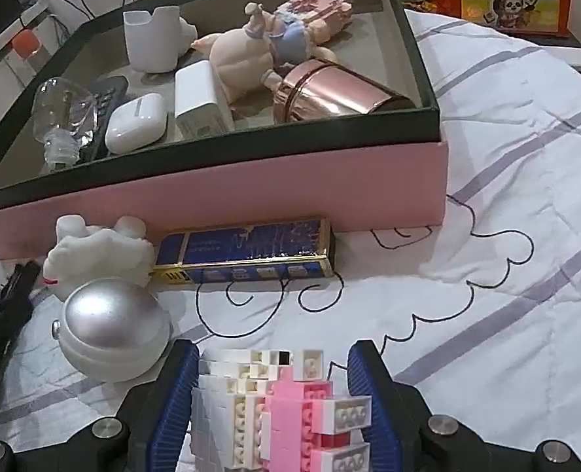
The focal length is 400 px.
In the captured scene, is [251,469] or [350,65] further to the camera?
[350,65]

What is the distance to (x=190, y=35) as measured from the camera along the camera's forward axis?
0.974 feet

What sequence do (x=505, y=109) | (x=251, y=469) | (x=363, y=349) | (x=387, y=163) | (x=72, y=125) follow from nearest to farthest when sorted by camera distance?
(x=251, y=469) → (x=363, y=349) → (x=387, y=163) → (x=505, y=109) → (x=72, y=125)

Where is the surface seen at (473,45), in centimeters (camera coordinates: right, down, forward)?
(12.5, -12.9, 23.1)

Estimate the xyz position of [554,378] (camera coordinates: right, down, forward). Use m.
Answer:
(0.094, 0.049, 0.113)

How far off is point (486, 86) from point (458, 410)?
0.18 m

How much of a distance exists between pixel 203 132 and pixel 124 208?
56mm

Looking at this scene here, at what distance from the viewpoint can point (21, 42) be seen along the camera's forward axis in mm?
798

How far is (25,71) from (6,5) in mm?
256

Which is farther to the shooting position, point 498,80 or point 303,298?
point 498,80

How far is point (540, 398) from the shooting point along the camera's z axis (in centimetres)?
11.1

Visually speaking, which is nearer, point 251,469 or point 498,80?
point 251,469

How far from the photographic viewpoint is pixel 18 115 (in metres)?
0.25

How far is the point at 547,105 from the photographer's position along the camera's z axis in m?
0.18

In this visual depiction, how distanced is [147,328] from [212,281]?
0.04 meters

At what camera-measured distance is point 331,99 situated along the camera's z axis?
157mm

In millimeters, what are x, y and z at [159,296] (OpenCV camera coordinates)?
(-61, 28, 178)

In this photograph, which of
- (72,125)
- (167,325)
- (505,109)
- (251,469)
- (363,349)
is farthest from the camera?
(72,125)

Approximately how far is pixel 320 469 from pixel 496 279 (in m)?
0.10

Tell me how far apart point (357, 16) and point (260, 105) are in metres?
0.13

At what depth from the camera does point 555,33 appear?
0.72 metres

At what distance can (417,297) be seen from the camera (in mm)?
147

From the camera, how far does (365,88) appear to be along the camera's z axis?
15.3 cm
